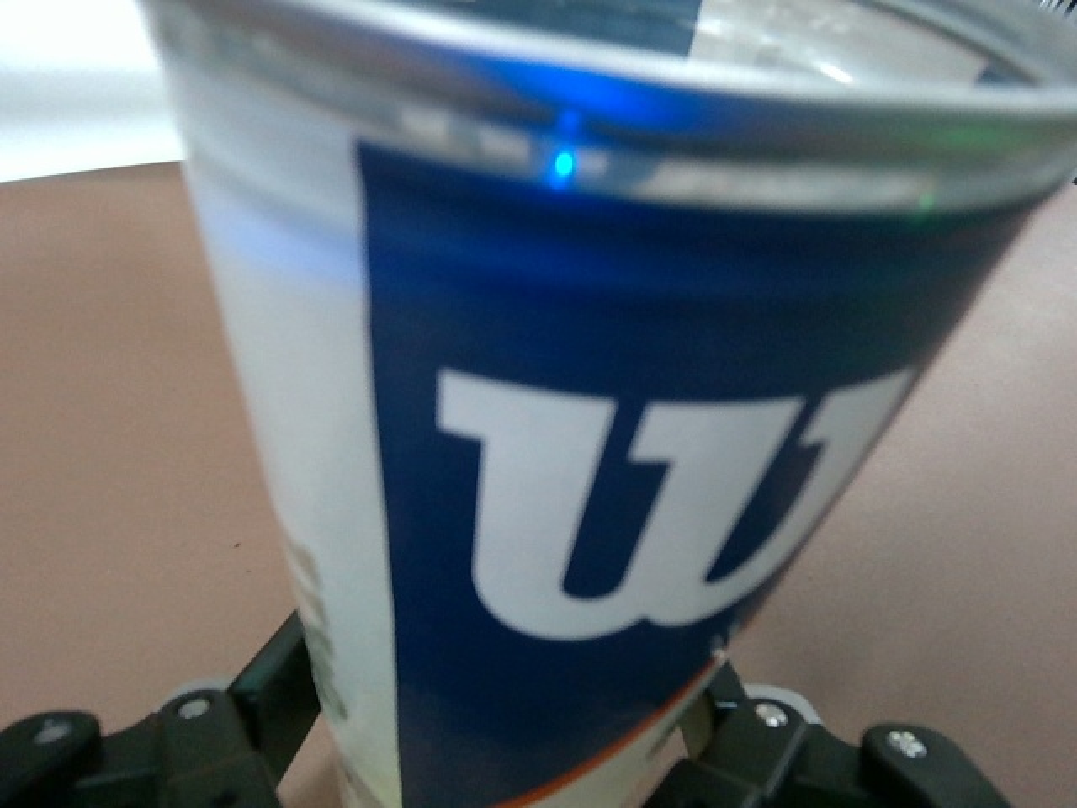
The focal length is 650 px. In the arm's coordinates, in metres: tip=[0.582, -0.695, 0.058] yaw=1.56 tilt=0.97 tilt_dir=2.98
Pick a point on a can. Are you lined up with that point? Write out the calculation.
Can: pixel (589, 281)
Where the gripper would land, going straight down: (502, 657)
Offset right in the picture ≈ -0.008 m (measured parallel to the ground, though from here the point appears right of the landing spot)
Offset up in the picture ≈ -0.013 m (measured parallel to the ground, though from here the point appears above the landing spot)
Picture right, in the arm's axes = (cos(yaw), sin(yaw)) = (cos(1.56), sin(1.56)) = (0.011, 1.000)
Picture up, in the arm's axes = (-sin(yaw), cos(yaw)) = (-1.000, 0.011)
Move = offset right × picture right + offset up × picture up = -0.008 × (0.011, 1.000) + (-0.013) × (-1.000, 0.011) = (0.013, -0.008) m
New position = tip + move = (0.582, -0.695) + (0.013, -0.008) = (0.595, -0.703) m
Length of the move = √(0.013² + (-0.008)²) = 0.015 m
Lined up (within 0.02 m)? 0.015 < 0.02, so yes
